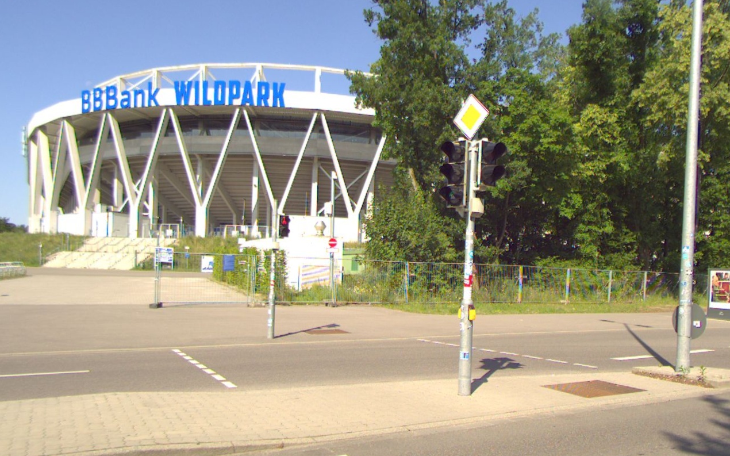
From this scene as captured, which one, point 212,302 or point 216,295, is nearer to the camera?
point 212,302

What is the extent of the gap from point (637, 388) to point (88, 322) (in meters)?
13.6

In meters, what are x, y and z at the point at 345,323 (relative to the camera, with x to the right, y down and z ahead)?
(-0.59, 2.80, 17.12)

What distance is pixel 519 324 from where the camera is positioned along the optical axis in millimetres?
18463

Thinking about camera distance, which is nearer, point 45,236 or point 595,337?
point 595,337

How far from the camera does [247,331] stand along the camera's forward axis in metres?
14.8

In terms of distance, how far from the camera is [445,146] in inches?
286

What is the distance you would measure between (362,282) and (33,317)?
14.8 metres

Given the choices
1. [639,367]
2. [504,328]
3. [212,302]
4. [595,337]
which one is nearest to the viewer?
[639,367]

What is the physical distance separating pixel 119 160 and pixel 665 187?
2664 inches

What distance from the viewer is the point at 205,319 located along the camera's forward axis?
55.2 ft

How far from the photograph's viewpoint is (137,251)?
6382 cm

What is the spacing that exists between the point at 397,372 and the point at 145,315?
11.3 metres

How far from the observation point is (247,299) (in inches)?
877

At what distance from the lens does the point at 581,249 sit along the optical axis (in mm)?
35755

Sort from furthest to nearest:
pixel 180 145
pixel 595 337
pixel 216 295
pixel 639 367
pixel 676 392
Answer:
pixel 180 145 → pixel 216 295 → pixel 595 337 → pixel 639 367 → pixel 676 392

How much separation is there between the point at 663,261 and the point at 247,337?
108 ft

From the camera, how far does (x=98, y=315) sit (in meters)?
16.9

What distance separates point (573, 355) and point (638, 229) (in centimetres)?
2866

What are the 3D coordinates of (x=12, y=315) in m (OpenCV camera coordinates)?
(-9.81, 2.38, 16.06)

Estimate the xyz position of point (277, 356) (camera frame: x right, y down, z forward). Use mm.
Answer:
(-1601, 2292, 10374)

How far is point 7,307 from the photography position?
17559 millimetres

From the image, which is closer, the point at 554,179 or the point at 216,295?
the point at 216,295
